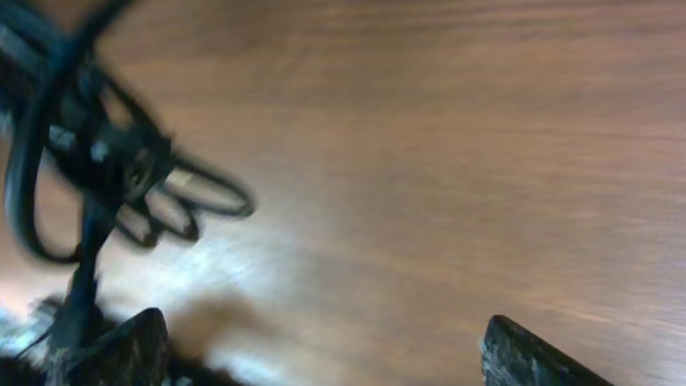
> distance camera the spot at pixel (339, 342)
about 33.6 cm
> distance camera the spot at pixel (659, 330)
about 23.5 cm
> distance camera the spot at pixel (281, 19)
about 35.4 cm
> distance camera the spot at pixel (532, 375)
about 7.6 cm
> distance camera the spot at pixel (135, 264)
about 46.6 cm
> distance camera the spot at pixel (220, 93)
about 39.2 cm
